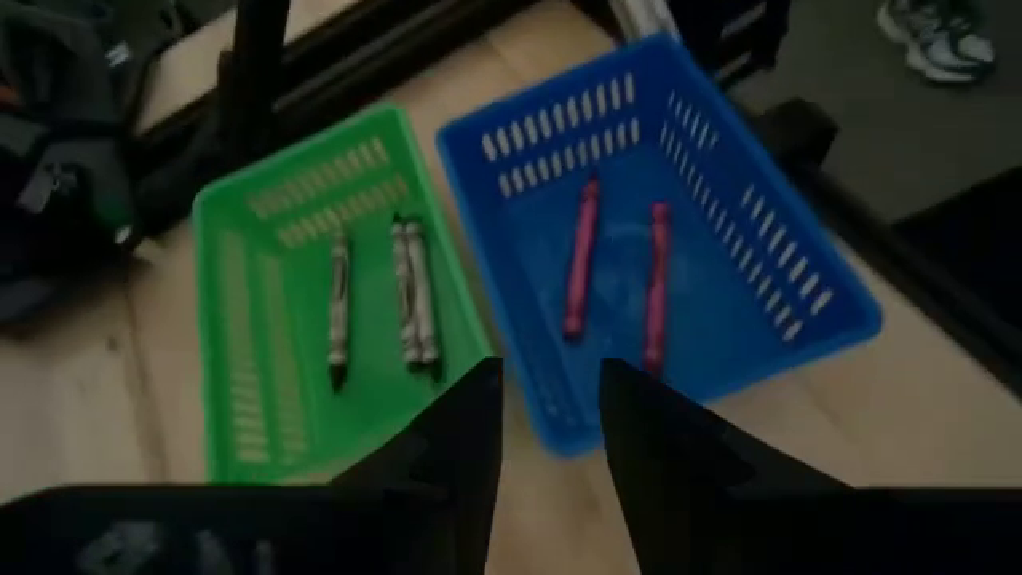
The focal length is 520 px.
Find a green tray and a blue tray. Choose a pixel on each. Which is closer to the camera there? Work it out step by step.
Green tray: at (320, 304), depth ≈ 26.9 cm
Blue tray: at (751, 208), depth ≈ 19.5 cm
Compare the depths: 19.5 < 26.9
Closer: blue tray
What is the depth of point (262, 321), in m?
0.244
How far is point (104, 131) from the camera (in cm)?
32.7
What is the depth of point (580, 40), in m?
0.309
